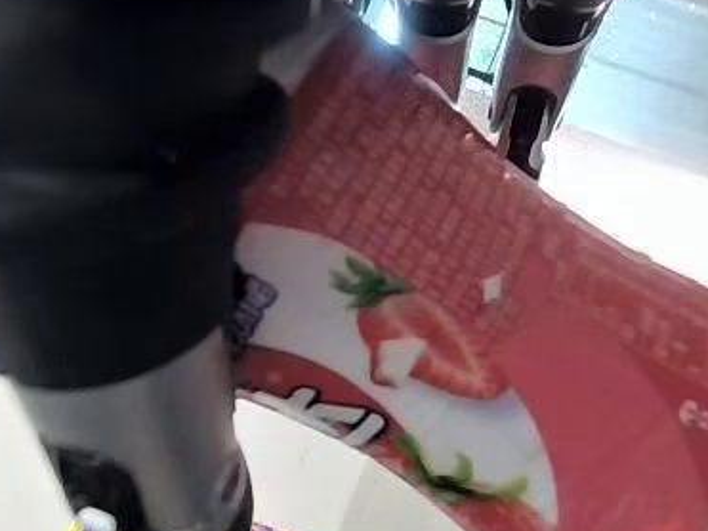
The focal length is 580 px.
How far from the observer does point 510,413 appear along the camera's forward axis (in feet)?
0.308

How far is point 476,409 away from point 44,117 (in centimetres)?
7.4

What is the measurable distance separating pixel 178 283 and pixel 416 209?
0.041 m

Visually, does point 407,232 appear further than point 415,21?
No

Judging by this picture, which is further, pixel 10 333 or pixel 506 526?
pixel 506 526

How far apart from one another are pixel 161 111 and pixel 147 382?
0.033 metres

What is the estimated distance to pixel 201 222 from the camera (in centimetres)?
6.1

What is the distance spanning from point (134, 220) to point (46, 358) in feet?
0.068

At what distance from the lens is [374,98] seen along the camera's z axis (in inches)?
3.55

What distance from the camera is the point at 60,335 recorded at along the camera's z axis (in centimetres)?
6.1

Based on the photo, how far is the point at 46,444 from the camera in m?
0.072

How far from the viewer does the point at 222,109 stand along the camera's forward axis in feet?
0.183

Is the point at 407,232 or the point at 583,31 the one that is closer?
the point at 407,232

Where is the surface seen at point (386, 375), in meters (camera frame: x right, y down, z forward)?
(0.005, 0.017, 0.092)

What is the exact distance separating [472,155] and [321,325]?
0.037 meters

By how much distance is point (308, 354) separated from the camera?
0.091m

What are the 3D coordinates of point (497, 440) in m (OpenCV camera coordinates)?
(0.023, 0.028, 0.095)

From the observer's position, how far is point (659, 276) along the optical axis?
0.334 feet

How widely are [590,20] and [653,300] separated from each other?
0.200 ft

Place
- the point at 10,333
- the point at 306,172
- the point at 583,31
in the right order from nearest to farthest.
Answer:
the point at 10,333, the point at 306,172, the point at 583,31

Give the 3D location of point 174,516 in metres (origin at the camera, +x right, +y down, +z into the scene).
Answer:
(-0.025, 0.034, 0.079)

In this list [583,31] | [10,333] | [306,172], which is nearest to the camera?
[10,333]

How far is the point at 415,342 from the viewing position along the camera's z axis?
0.298 ft
